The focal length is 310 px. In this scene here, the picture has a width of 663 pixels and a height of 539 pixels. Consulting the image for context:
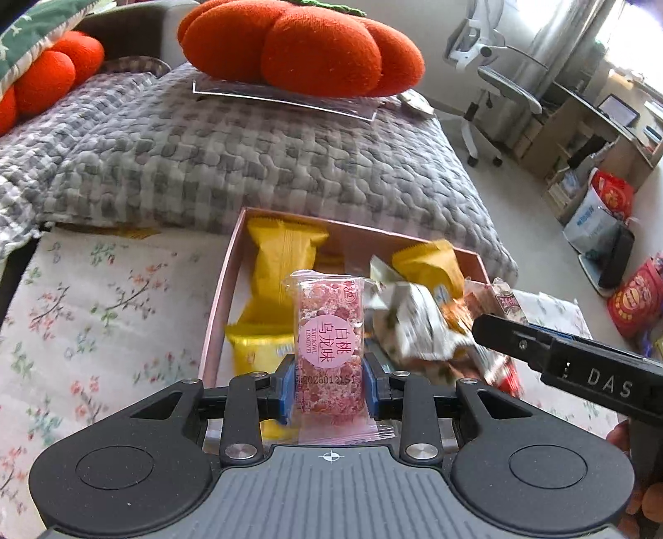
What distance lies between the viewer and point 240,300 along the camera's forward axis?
262mm

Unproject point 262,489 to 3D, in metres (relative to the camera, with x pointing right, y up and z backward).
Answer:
(-0.014, -0.039, -0.050)

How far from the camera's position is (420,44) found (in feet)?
5.01

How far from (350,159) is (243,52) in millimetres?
181

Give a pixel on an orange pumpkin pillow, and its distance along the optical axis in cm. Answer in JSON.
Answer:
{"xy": [307, 46], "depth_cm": 25.5}

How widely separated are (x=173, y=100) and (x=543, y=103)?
229.9cm

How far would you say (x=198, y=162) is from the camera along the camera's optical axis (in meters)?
0.26

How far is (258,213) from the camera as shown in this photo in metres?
0.27

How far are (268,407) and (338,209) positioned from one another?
235 millimetres

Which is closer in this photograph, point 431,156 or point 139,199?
point 139,199

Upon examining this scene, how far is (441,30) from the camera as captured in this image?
1.42m

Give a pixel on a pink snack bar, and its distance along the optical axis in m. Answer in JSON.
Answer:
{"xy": [330, 346], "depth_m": 0.140}

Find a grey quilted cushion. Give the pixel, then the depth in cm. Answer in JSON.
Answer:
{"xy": [249, 149], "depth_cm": 27.9}

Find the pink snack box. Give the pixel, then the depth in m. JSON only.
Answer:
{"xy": [222, 290], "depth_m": 0.218}

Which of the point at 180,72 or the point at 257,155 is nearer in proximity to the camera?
the point at 257,155

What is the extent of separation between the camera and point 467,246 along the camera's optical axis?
1.094 feet

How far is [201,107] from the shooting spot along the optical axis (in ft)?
1.00

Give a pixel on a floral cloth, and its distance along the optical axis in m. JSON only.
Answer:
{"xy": [95, 299], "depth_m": 0.217}

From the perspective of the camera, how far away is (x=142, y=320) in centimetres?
22.3

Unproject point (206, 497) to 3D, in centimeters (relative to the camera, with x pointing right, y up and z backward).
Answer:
(-2.4, -4.0, -4.6)

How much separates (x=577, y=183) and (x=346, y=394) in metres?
1.93

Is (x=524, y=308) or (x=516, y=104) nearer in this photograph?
(x=524, y=308)
